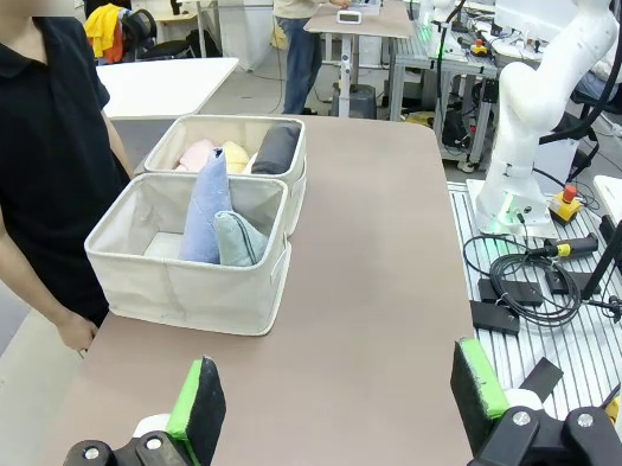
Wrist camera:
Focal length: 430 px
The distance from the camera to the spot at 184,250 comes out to 26.1 inches.
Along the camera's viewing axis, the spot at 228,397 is 21.7 inches out.
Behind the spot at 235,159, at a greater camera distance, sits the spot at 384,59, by 119.1 inches.
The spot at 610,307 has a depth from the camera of 30.0 inches.
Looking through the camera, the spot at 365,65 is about 159.7 inches away.
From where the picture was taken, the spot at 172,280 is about 22.5 inches away.
